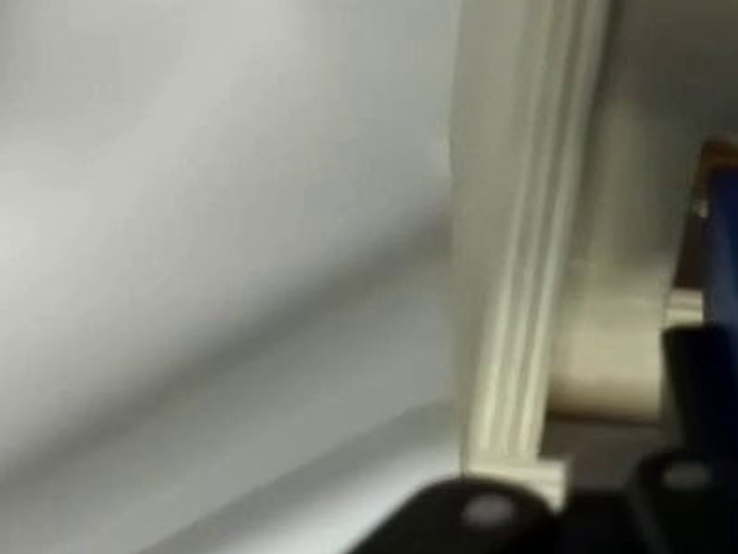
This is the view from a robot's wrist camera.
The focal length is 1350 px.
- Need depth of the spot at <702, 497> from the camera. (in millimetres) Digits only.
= 120
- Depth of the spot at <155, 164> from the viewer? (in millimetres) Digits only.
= 317
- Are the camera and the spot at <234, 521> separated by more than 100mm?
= yes
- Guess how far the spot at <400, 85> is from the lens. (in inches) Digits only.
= 12.0
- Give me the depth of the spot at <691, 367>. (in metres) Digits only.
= 0.149
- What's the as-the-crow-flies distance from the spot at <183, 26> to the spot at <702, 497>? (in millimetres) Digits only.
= 208
